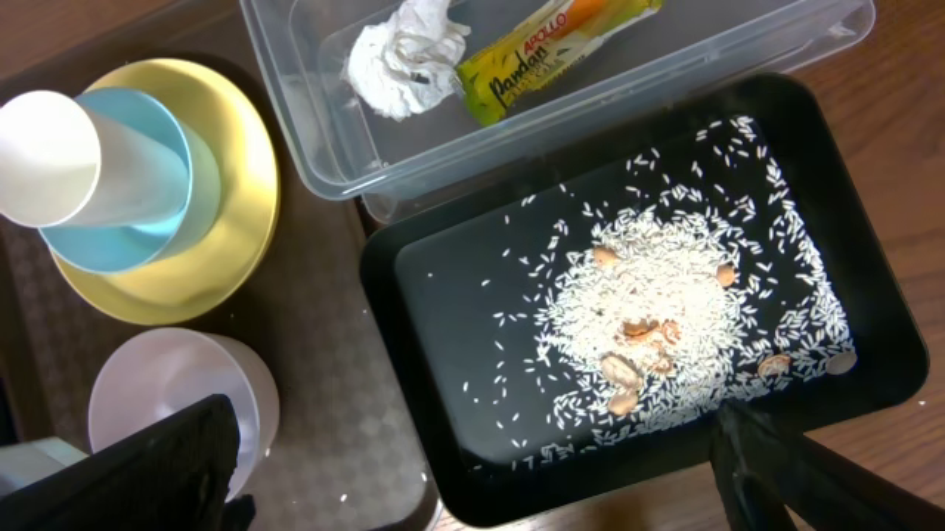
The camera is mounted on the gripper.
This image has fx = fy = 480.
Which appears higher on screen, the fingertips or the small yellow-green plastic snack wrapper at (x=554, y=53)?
the small yellow-green plastic snack wrapper at (x=554, y=53)
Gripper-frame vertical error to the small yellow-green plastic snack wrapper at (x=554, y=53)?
6.7 cm up
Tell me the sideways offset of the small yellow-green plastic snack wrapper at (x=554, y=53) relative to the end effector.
5.0 cm right
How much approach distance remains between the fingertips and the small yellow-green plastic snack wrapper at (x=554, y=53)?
24.3 cm
